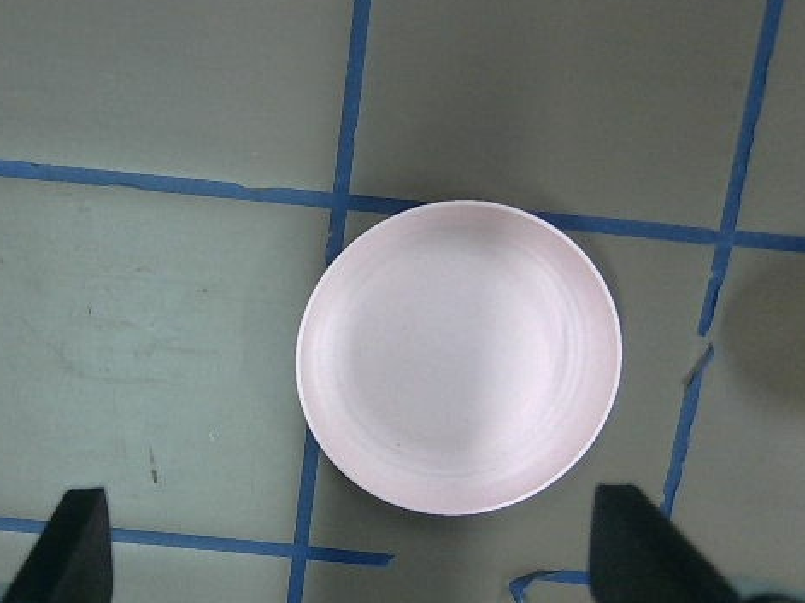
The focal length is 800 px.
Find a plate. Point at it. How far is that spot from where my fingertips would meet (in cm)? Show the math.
Where the fingertips would meet: pixel (348, 507), depth ~ 15.9 cm
Plate: pixel (460, 340), depth ~ 50.4 cm
Ahead = object depth - fingertip depth = 50.4 - 15.9 = 34.5 cm
Right of the fingertips ~ 9.5 cm
Down from the fingertips ~ -2.1 cm
Distance = sqrt(ahead**2 + right**2 + down**2) = sqrt(34.5**2 + 9.5**2 + (-2.1)**2) = 35.8 cm
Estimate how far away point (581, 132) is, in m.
0.481
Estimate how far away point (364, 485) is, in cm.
49.7
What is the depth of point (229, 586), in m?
0.547
